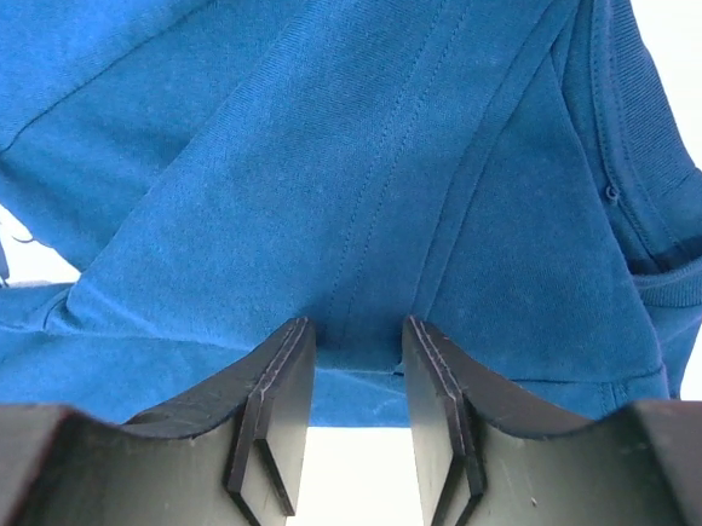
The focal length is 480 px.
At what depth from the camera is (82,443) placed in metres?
0.04

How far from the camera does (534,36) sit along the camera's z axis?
0.417 ft

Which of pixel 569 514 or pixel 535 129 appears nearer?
pixel 569 514

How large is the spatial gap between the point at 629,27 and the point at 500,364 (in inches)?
4.05

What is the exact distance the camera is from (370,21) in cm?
12.6

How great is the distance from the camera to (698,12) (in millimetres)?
130

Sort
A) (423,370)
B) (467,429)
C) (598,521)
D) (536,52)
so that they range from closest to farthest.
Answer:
(598,521), (467,429), (423,370), (536,52)

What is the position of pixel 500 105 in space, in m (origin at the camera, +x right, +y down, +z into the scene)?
(0.042, -0.045, 0.134)

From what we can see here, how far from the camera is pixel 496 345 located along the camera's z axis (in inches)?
5.94

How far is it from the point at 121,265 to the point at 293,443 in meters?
0.08

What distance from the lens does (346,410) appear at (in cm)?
18.3

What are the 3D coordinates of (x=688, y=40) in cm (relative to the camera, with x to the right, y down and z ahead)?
(9.7, -6.4, 13.3)

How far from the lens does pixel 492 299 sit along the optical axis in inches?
5.89

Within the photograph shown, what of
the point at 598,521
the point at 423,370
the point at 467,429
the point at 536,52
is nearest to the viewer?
the point at 598,521

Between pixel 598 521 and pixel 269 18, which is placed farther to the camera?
pixel 269 18

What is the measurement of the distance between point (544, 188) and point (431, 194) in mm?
34

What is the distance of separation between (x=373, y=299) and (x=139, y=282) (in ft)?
0.24

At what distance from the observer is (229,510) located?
0.209 ft

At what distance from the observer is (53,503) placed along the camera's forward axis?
0.03 m

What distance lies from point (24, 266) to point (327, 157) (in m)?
0.13

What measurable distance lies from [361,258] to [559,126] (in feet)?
0.23

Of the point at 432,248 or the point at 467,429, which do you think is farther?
the point at 432,248

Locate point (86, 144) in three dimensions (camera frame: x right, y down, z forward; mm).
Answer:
(-85, -38, 154)
